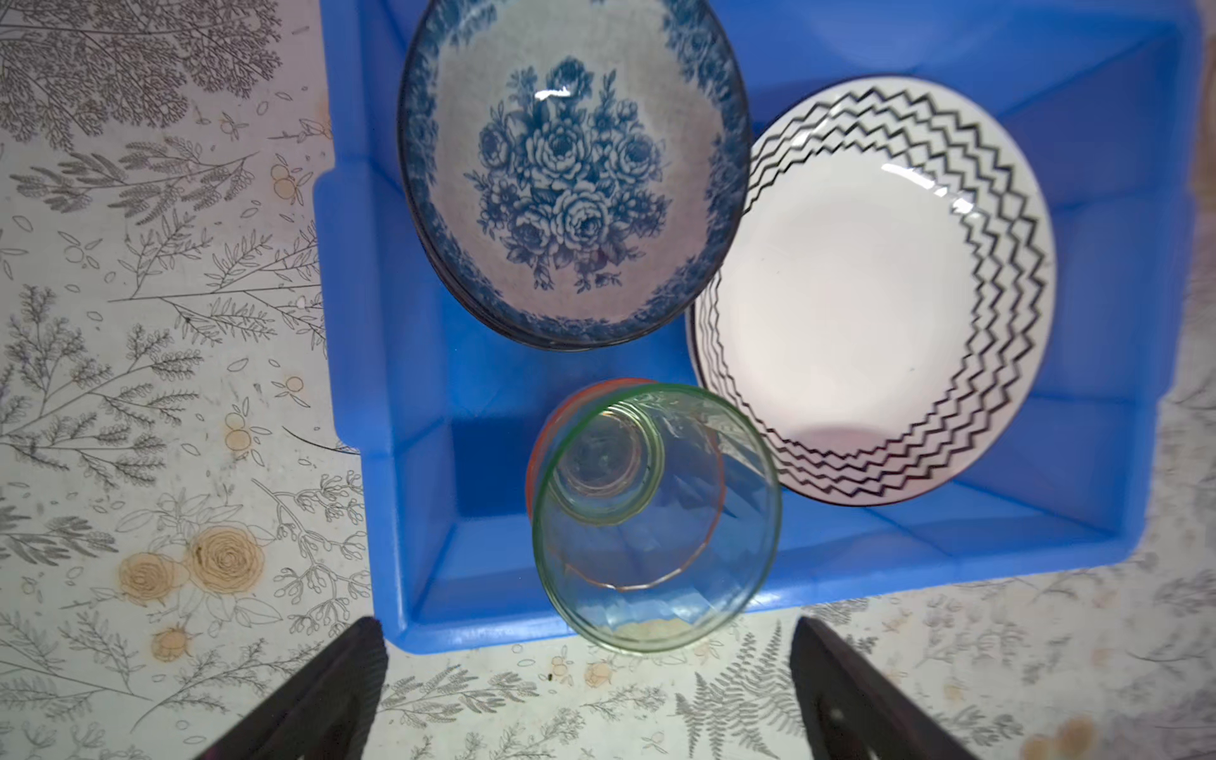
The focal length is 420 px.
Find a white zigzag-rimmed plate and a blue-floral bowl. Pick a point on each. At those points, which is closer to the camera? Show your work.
White zigzag-rimmed plate: pixel (871, 315), depth ≈ 26.1 cm
Blue-floral bowl: pixel (576, 130), depth ≈ 17.7 cm
Depths: 17.7 < 26.1
Closer to the camera: blue-floral bowl
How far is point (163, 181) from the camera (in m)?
0.22
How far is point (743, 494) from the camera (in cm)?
14.3
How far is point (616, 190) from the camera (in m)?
0.18
